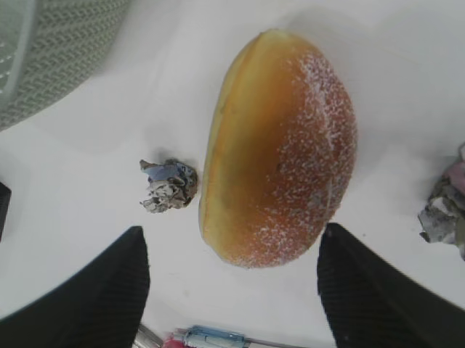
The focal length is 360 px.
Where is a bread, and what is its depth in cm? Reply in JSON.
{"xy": [280, 161], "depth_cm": 12.9}
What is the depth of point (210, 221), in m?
0.163
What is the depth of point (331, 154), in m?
0.131
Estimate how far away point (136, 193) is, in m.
0.242
